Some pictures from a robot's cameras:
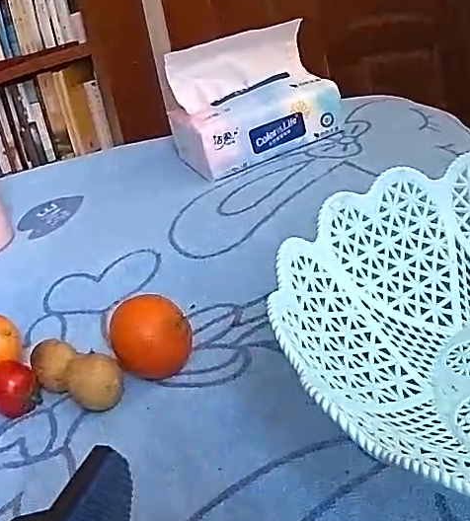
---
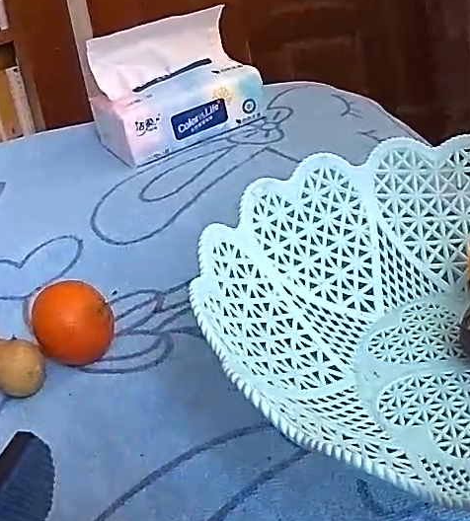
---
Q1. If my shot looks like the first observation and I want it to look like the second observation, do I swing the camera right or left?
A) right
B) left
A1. A

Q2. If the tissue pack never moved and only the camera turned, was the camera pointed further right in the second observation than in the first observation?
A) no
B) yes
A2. B

